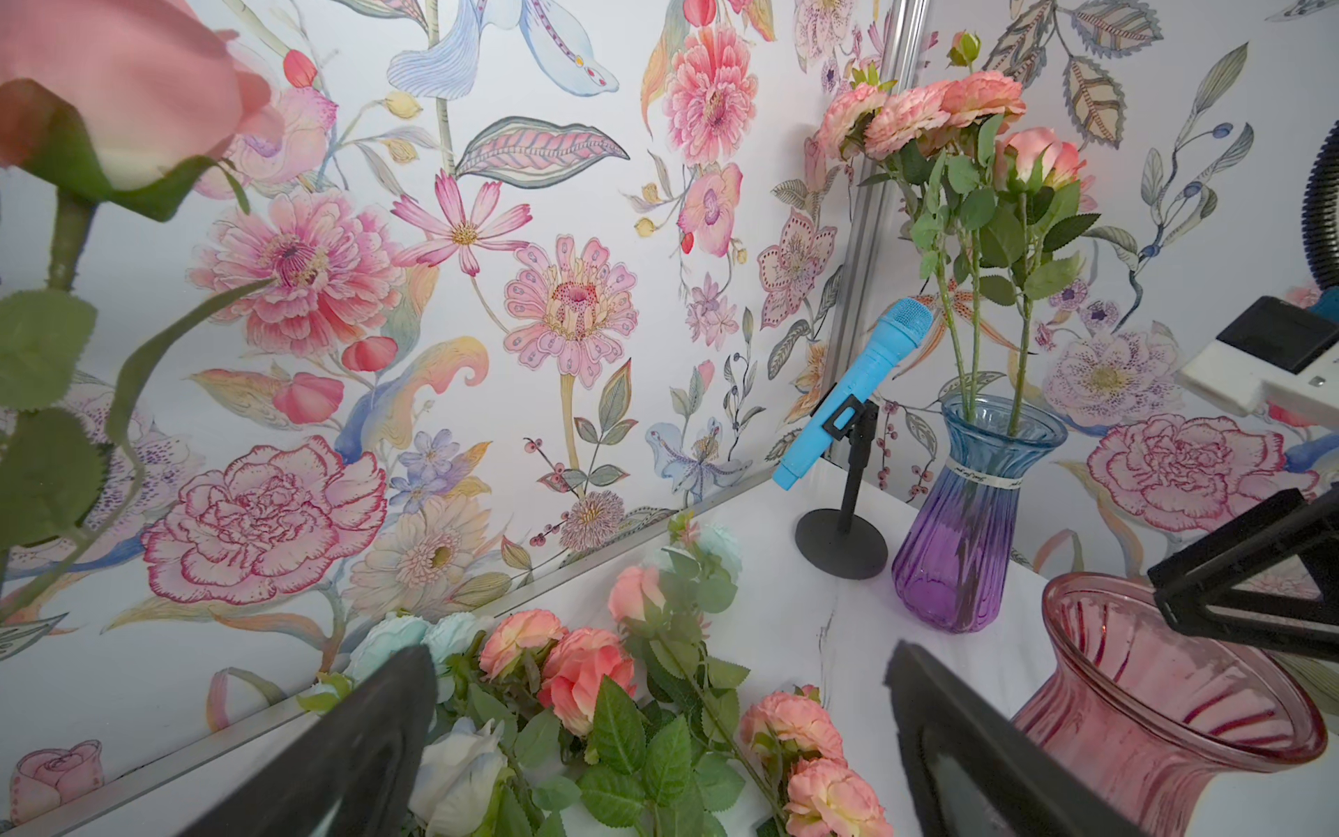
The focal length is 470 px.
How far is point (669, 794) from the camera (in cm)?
30.8
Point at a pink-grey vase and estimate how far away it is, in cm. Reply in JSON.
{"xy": [1155, 710], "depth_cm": 21.5}
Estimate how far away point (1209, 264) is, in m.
0.467
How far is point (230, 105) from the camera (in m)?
0.133
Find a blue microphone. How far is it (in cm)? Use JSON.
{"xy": [904, 326], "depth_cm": 48.2}
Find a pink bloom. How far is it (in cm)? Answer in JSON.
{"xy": [262, 521], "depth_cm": 37.1}
